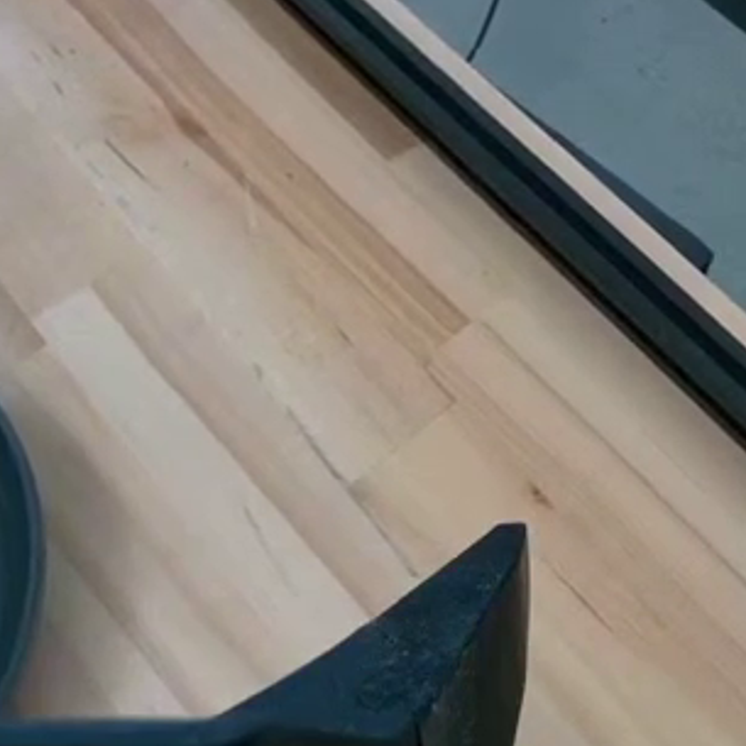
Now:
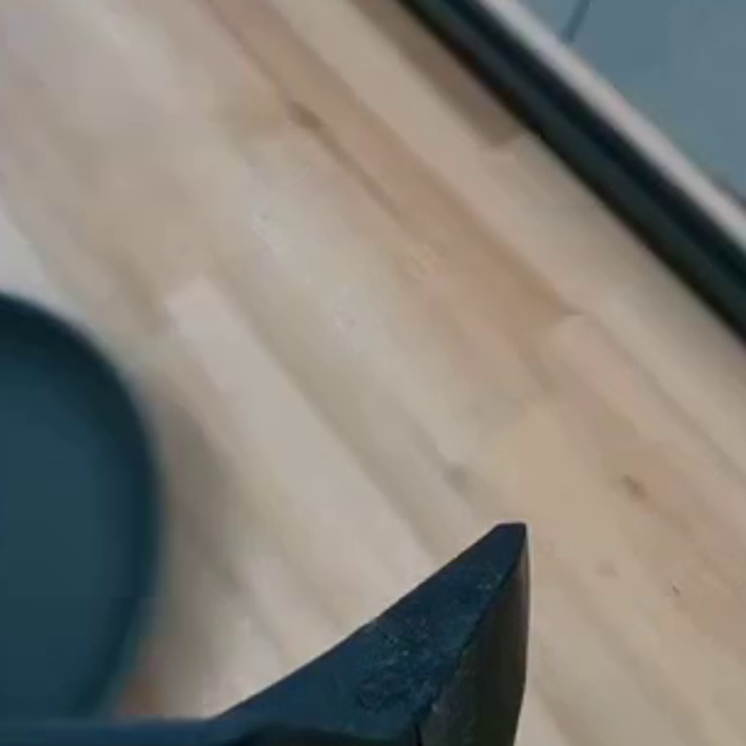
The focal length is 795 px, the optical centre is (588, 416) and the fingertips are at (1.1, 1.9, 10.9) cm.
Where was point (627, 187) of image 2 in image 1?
[525, 196]
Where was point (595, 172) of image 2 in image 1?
[494, 182]
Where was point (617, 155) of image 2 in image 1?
[518, 166]
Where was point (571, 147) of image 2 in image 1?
[470, 158]
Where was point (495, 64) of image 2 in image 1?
[391, 76]
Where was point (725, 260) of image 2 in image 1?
[624, 266]
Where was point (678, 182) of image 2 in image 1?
[580, 191]
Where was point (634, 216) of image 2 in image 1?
[533, 225]
